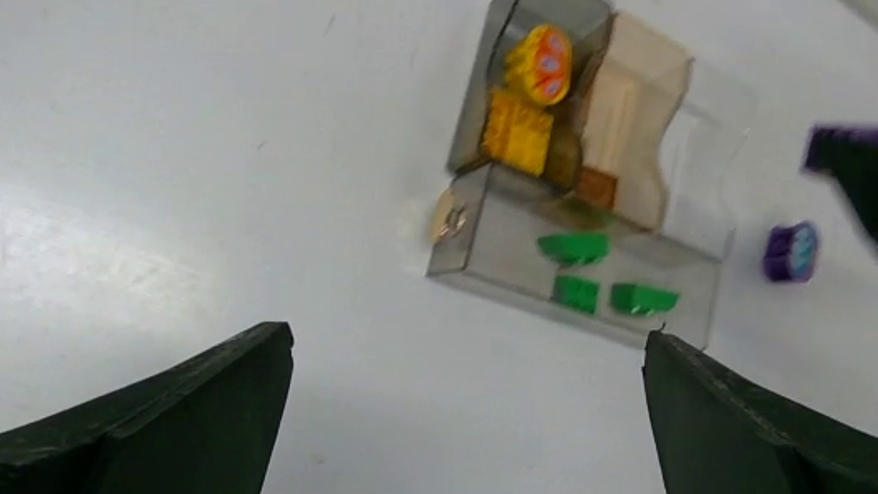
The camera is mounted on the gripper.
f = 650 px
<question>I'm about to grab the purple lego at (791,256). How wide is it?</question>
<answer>4.8 cm</answer>
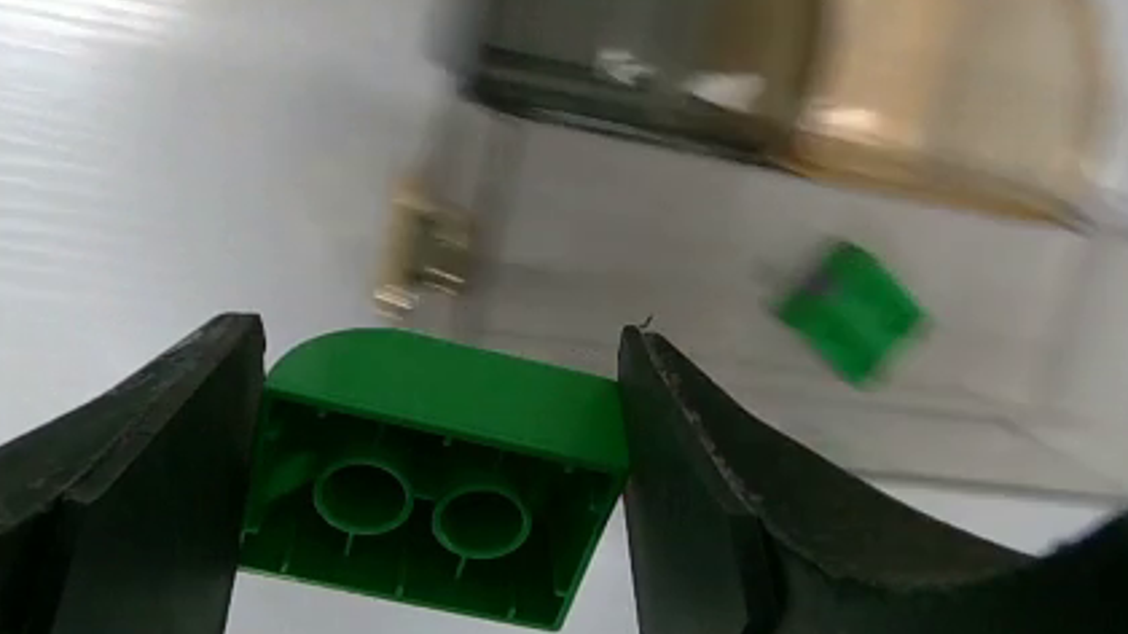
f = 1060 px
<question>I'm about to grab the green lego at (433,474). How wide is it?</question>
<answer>4.4 cm</answer>
